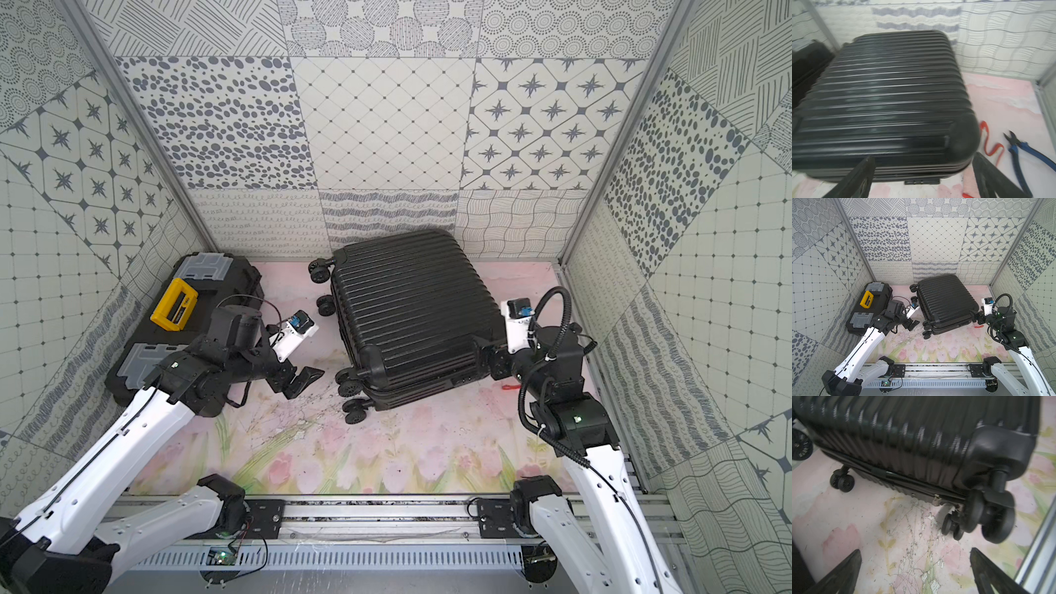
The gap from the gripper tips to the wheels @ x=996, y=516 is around eighty-six millimetres.
